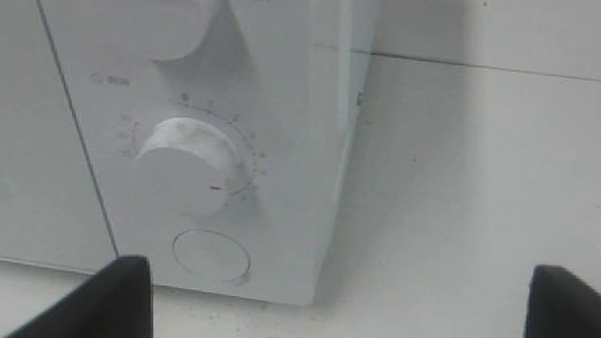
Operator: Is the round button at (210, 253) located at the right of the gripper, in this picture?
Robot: Nope
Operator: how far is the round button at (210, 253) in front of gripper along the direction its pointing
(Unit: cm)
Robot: Approximately 15.0 centimetres
